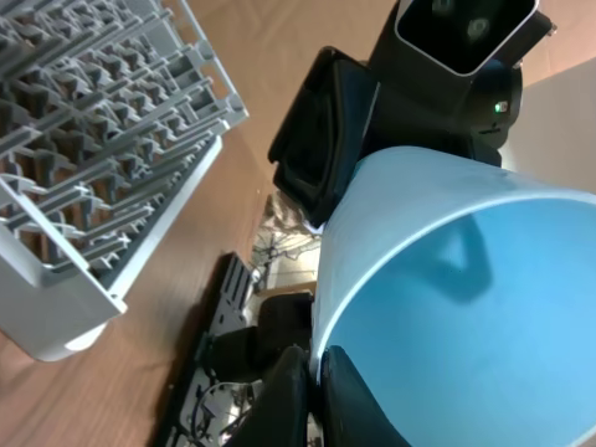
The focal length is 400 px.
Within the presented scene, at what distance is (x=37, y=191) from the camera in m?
0.38

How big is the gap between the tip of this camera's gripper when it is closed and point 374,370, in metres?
0.05

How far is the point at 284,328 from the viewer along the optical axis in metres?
0.45

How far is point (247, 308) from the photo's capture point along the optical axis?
25.40 inches

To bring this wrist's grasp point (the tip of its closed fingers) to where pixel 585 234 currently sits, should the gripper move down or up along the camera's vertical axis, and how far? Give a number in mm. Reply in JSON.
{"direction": "up", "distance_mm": 31}

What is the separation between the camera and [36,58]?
41.9 centimetres

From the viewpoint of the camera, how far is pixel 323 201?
5.80 inches

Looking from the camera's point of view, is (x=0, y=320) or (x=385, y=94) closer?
(x=385, y=94)

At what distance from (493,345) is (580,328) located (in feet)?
0.08

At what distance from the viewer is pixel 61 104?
44.1cm

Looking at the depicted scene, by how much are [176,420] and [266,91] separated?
664 millimetres

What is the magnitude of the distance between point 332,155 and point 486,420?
101mm

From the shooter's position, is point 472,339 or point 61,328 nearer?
point 472,339

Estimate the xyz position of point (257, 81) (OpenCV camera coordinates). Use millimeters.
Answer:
(-85, -302, 861)

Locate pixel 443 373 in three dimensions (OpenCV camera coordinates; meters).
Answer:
(0.047, 0.049, 0.128)

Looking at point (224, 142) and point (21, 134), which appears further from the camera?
point (224, 142)

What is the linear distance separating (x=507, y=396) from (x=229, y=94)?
0.67 meters

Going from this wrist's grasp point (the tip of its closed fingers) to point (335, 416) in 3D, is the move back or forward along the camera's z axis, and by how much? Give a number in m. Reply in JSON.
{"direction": "back", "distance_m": 0.032}

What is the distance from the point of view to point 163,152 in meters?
0.58

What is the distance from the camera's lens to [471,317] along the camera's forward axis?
131 mm

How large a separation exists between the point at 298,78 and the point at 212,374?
2.018 ft

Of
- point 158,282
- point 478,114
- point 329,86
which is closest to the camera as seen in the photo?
point 329,86

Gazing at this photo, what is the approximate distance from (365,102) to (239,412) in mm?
476

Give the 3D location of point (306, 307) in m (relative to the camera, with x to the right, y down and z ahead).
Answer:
(0.010, 0.097, 0.469)

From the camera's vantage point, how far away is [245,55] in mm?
834

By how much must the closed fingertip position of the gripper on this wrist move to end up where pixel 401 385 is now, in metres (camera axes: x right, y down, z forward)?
(0.031, 0.019, 0.034)

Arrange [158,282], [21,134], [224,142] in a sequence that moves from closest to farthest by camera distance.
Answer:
1. [21,134]
2. [158,282]
3. [224,142]
